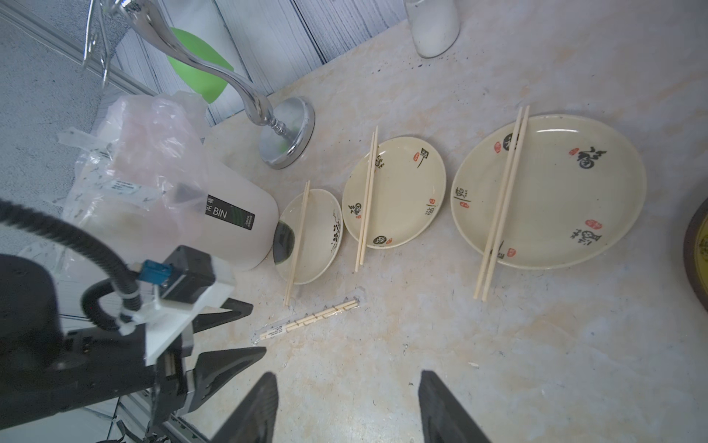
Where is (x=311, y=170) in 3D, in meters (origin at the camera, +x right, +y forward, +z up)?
(-0.072, 0.460, 0.113)

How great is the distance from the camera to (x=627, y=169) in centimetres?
21.5

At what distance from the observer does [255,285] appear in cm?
46.4

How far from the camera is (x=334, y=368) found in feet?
1.091

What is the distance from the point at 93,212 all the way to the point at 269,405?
0.314 metres

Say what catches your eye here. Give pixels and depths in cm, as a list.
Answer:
- larger plate (555, 214): 23.8 cm
- crinkled pinkish bag (146, 153): 27.0 cm
- smooth white bin (249, 249): 42.8 cm

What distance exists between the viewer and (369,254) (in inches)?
13.58

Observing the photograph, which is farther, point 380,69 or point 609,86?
point 380,69

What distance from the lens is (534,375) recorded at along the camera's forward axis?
221 millimetres

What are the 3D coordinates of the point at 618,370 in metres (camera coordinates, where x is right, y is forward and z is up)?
(0.211, 0.194, -0.098)

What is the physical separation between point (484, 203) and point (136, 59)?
859 mm

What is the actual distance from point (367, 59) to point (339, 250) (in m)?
0.332

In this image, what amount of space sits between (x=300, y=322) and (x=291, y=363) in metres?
0.057

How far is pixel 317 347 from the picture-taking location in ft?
1.167

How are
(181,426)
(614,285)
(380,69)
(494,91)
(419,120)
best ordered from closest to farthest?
(614,285), (494,91), (419,120), (380,69), (181,426)

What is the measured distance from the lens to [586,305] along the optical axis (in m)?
0.213

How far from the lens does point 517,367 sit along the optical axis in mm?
228

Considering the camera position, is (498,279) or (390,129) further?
(390,129)
